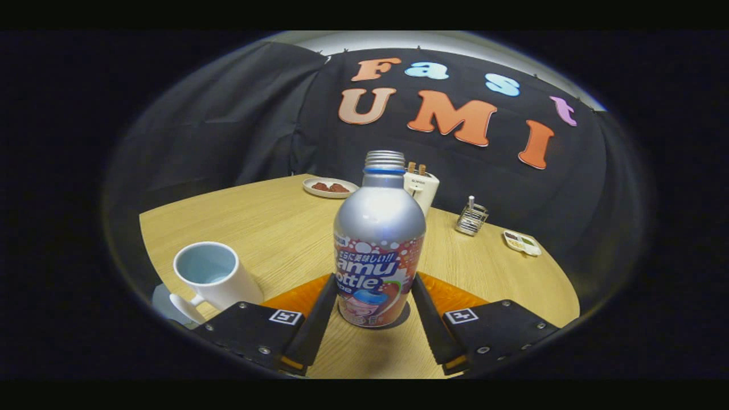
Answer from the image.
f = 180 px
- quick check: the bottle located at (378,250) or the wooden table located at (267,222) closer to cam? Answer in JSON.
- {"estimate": "bottle"}
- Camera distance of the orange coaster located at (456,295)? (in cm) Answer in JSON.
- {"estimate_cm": 9.9}
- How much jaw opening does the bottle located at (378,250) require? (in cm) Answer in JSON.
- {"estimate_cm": 5.9}
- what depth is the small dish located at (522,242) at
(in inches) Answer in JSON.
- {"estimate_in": 16.8}
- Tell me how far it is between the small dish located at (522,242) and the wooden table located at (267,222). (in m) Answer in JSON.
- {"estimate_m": 0.734}
